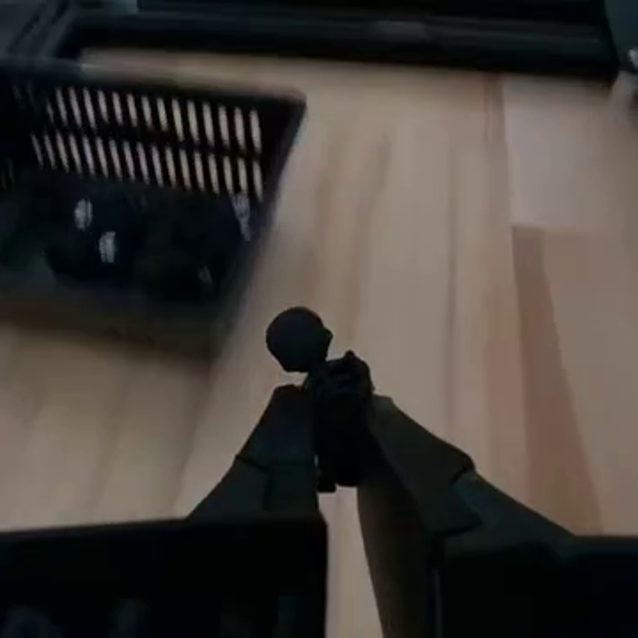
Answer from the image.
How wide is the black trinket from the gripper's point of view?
Around 1.1 centimetres.

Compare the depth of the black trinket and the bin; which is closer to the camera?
The black trinket.

